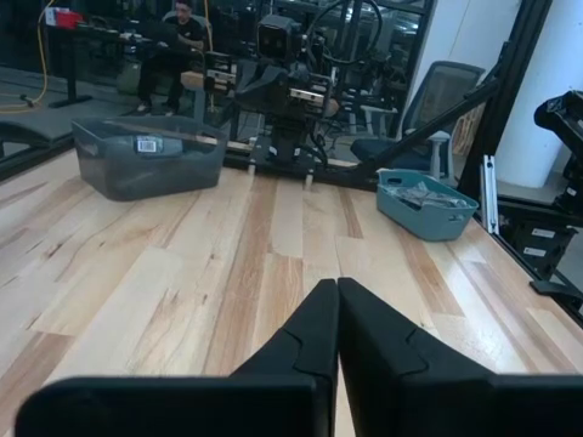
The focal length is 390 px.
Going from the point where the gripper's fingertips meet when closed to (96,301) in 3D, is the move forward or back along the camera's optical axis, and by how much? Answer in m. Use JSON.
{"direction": "forward", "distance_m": 0.240}

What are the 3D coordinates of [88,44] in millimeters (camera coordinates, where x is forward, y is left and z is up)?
(3414, 1743, 1495)

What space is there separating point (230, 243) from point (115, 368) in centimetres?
21.9

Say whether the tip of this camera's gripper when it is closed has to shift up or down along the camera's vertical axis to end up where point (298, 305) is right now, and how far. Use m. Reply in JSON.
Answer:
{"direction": "down", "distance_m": 0.067}

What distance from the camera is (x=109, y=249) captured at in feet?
1.403

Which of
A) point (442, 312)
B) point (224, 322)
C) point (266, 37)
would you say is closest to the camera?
point (224, 322)

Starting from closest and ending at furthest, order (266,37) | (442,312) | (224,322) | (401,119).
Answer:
1. (224,322)
2. (442,312)
3. (266,37)
4. (401,119)

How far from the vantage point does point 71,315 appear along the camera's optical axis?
0.329 meters

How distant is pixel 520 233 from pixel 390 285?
0.472 m

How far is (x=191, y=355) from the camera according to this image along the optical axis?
31.1cm

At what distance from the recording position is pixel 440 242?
588mm

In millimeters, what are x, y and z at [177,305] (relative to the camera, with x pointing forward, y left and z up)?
(363, 104, -80)

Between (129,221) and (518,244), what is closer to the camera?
(129,221)

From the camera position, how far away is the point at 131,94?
11.561 feet

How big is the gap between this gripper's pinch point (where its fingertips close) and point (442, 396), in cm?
6.5

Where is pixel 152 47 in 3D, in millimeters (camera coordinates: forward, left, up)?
(3321, 1161, 1427)

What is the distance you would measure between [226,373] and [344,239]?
0.287 metres

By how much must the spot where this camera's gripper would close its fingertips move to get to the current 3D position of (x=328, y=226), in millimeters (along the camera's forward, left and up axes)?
(470, -41, 8)

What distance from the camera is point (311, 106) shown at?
548 mm

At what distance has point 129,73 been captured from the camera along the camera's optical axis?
3.465 meters

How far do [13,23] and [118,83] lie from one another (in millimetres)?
974

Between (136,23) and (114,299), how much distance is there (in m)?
3.557

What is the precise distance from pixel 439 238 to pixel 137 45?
11.372ft

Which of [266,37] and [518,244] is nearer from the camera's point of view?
[266,37]

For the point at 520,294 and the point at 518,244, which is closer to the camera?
the point at 520,294

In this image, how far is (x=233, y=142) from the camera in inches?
32.81

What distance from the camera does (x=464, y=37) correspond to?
130.79 inches
